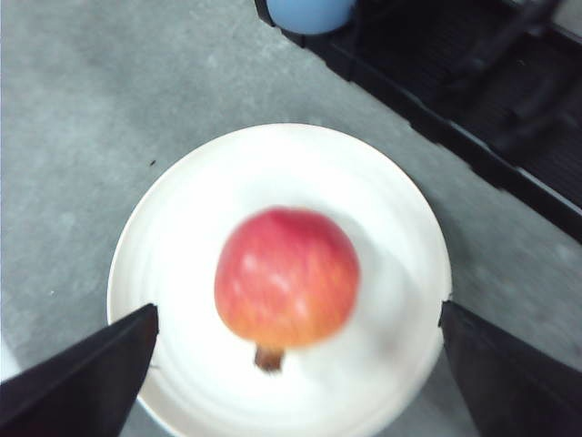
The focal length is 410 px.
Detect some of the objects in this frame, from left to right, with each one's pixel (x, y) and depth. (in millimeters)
red pomegranate: [285, 278]; 188 mm
black plastic dish rack: [497, 84]; 267 mm

